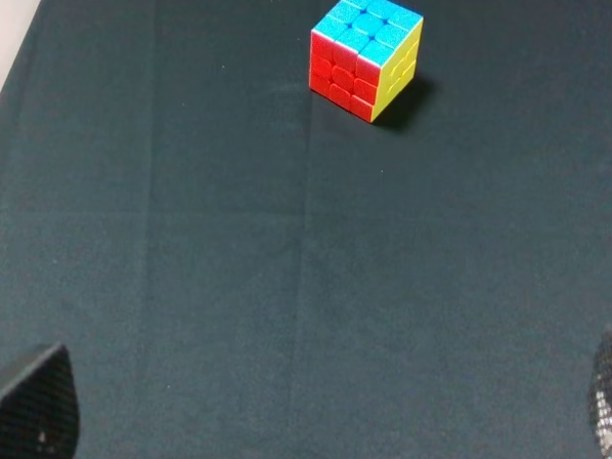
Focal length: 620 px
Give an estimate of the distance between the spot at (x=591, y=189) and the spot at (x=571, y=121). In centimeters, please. approx. 5.7 cm
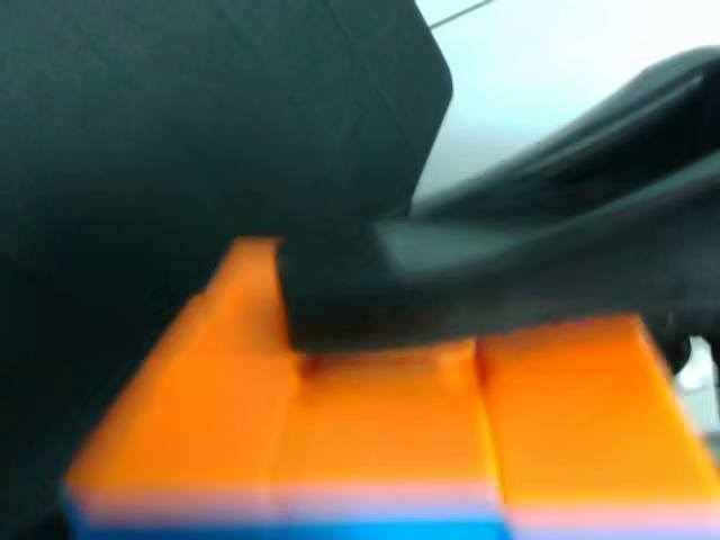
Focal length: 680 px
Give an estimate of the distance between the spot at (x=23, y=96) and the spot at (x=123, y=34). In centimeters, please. approx. 6.9 cm
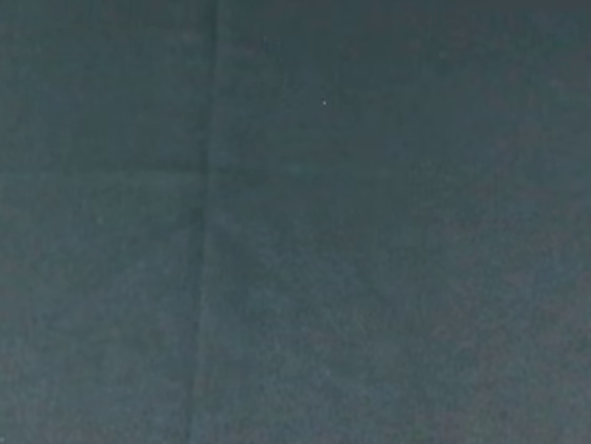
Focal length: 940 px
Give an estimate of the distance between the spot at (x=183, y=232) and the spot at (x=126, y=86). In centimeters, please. approx. 8.0 cm
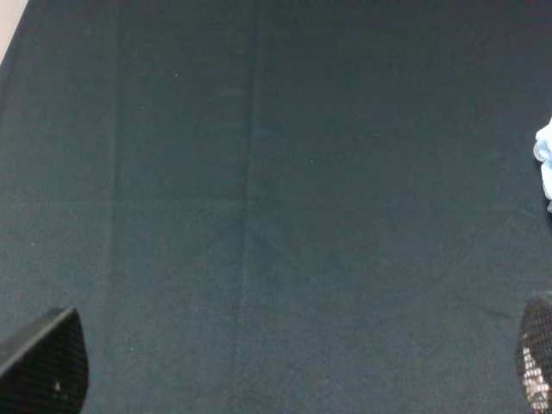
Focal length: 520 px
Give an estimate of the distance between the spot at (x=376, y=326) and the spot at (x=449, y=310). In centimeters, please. approx. 5.2 cm
